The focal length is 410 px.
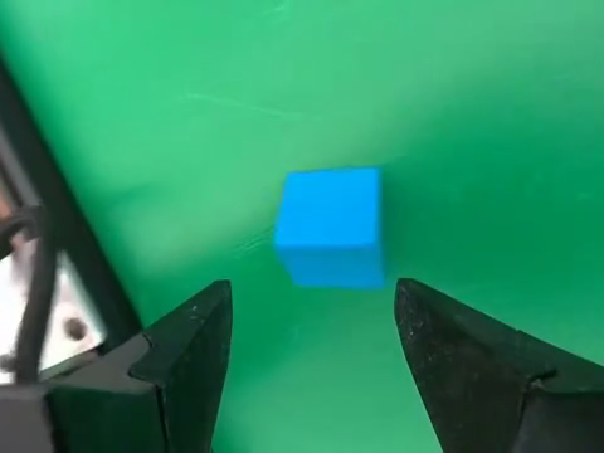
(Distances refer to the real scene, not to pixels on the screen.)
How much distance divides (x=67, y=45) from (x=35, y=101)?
3.0cm

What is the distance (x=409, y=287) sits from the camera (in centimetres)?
10.0

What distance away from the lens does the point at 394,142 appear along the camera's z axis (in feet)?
0.427

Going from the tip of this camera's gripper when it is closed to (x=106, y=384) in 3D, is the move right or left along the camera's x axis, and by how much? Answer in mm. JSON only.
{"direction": "left", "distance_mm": 29}

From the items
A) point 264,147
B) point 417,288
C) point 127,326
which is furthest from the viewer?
point 127,326

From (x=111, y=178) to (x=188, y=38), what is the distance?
65mm

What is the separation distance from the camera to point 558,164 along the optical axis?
11.8 centimetres

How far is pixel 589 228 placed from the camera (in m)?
0.120

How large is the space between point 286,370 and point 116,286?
0.266 feet

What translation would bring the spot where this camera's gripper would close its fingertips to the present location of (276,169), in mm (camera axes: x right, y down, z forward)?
(-12, -40, 34)

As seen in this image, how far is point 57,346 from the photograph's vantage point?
0.530 ft

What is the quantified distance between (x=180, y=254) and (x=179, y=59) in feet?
0.245

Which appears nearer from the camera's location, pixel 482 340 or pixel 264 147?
pixel 482 340

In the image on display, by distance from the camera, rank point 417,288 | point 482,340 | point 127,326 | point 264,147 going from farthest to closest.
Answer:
point 127,326
point 264,147
point 417,288
point 482,340

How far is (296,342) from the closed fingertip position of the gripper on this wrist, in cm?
5.3

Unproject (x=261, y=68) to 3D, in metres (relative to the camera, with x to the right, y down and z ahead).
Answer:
(-0.014, -0.053, 0.137)

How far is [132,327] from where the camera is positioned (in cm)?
16.9

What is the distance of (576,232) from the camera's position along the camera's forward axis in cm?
12.1

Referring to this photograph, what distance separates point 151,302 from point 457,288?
0.123 metres

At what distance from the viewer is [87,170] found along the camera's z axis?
168mm

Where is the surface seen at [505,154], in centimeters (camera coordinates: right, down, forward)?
(5.9, -2.1, 12.2)

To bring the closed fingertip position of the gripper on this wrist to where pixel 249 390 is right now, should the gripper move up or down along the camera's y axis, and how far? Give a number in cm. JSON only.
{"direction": "down", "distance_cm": 4.8}

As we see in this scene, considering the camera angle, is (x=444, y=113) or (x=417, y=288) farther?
(x=444, y=113)

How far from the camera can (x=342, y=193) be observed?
123 mm

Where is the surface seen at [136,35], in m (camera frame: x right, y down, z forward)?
(-0.062, -0.071, 0.148)

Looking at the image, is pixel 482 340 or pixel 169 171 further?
pixel 169 171

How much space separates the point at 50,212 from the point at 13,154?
0.092ft
